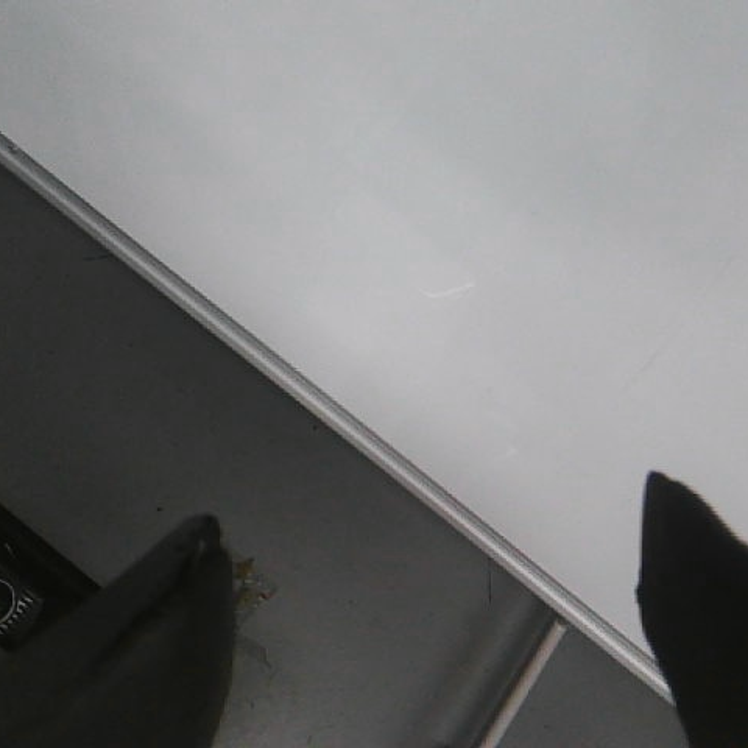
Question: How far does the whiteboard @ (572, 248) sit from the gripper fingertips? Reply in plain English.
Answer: That's about 259 mm.

